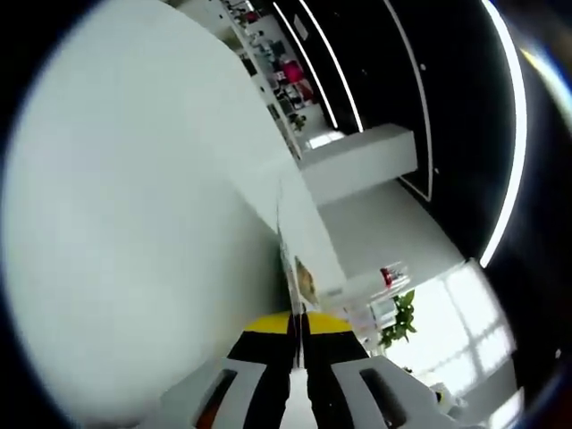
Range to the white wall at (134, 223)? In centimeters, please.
5.9 cm

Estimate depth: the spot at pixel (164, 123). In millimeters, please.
90 mm

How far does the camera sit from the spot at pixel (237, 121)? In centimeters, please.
24.6 cm

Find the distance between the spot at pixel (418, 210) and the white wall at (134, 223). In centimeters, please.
372.5 cm

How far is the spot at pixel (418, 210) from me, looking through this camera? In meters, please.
2.945 m

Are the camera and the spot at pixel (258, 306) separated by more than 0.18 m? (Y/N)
N

